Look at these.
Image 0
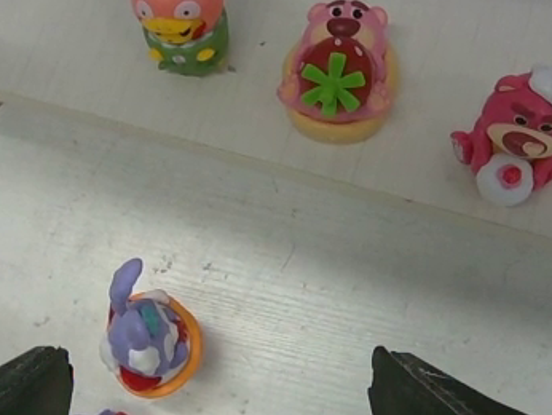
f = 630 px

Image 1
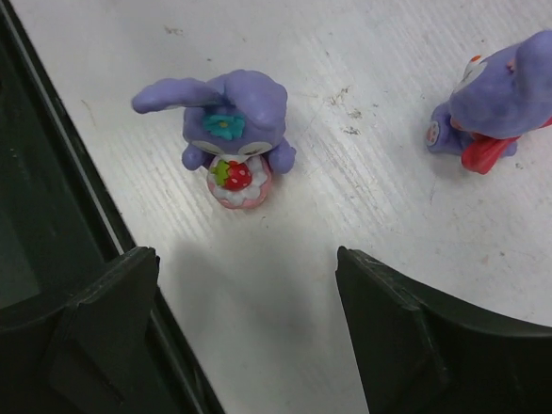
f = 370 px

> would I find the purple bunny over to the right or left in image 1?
right
